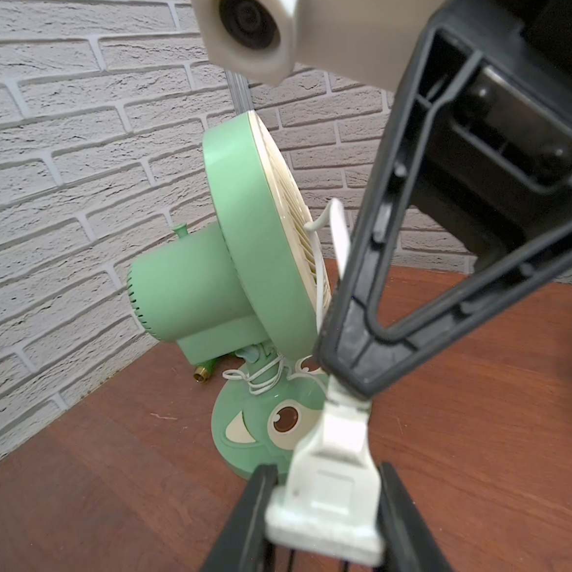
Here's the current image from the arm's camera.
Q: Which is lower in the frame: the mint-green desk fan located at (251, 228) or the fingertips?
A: the fingertips
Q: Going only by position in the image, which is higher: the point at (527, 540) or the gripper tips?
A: the gripper tips
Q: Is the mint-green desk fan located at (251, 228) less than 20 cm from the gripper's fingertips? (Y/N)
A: Y
